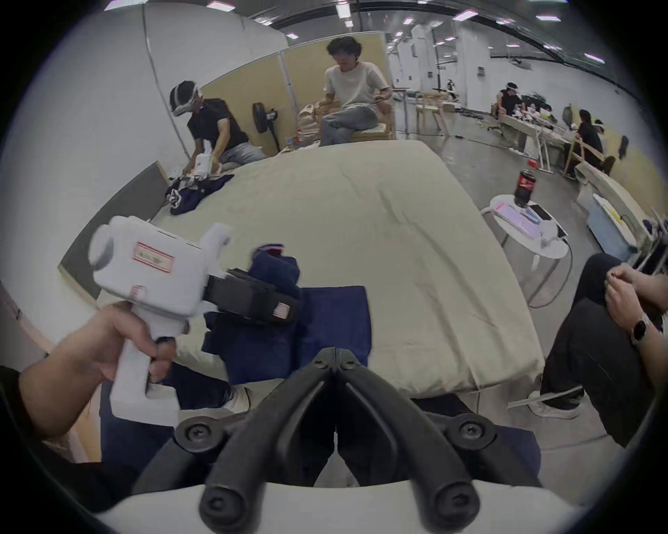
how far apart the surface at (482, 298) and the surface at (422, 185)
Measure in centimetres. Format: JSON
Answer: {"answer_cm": 41.8}
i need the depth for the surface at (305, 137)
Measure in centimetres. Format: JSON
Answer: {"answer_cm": 166.4}
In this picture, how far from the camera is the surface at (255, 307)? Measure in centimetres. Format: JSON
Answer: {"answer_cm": 20.6}
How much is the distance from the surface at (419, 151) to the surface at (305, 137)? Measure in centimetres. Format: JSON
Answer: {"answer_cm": 132.3}
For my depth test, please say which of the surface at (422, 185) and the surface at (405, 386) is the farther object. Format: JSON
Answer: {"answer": "surface at (422, 185)"}
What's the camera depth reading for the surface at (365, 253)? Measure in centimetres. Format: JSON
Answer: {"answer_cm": 41.4}
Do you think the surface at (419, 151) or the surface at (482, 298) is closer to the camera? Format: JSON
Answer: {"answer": "surface at (482, 298)"}
